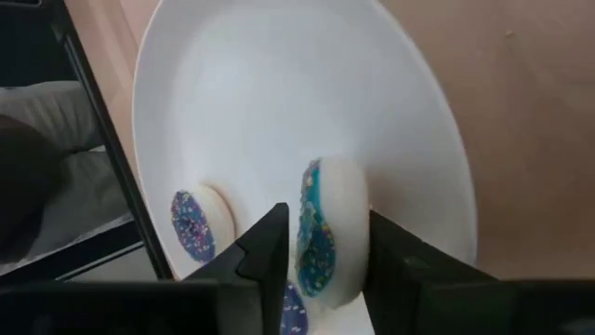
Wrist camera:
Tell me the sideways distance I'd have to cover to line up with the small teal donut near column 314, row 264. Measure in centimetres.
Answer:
0.5 centimetres left
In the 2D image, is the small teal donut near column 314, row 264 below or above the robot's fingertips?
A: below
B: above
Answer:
A: below
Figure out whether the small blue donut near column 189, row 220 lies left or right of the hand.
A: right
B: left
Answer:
B: left
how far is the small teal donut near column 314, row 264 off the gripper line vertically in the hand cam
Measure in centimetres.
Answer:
0.4 centimetres down
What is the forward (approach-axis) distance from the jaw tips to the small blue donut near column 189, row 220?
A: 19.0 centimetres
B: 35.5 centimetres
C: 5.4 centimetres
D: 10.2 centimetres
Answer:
C: 5.4 centimetres
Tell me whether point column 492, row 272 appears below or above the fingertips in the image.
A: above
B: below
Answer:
B: below
